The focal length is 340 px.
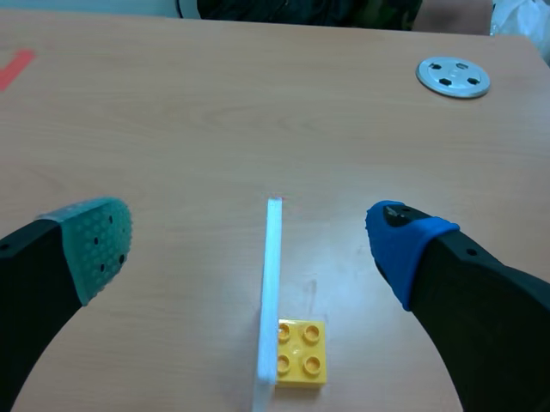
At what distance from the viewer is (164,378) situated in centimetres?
19.1

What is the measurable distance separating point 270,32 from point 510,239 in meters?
0.358

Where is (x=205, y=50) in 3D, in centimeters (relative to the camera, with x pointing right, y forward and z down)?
(-8.9, 39.8, -18.4)

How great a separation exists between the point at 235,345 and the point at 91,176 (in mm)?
185

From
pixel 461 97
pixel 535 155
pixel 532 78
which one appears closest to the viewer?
pixel 535 155

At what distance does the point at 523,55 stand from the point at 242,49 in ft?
1.168

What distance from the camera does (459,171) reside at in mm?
297

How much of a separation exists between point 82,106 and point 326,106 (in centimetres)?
24.5

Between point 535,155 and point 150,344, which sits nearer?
point 150,344

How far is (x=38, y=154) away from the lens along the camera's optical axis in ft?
0.950

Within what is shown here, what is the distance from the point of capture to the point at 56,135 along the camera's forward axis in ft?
1.001

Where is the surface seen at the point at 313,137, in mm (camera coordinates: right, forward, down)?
(31, 315, -62)

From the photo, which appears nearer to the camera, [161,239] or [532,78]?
[161,239]

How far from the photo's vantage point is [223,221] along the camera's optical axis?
0.256m

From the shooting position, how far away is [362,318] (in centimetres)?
21.6

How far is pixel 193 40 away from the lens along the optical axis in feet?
1.343

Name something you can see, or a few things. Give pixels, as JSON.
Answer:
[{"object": "card", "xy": [271, 291]}]

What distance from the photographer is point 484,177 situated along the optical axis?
294 millimetres
